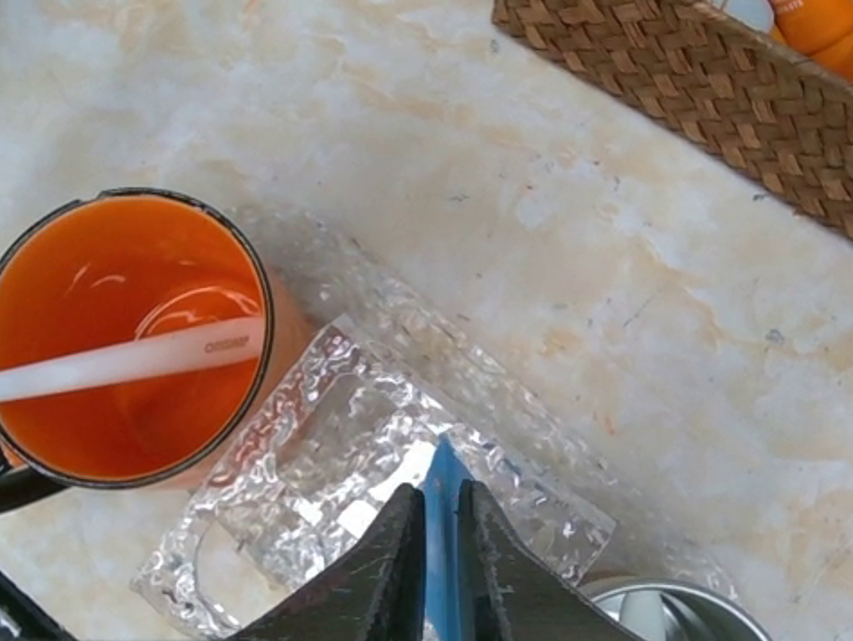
Moving the white toothbrush at (216, 344) the least distance sideways to touch a side border, which border, left or right, would it touch?
Answer: left
Suppose the white toothbrush at (216, 344) was accidentally set down in the orange tube at (841, 44)'s spot. To return it, should it go left or right in this view?
Answer: left
Suppose someone rolled the orange tube at (841, 44) directly at the orange mug at (135, 267). Would it head toward the right or left of the photo?
Answer: left
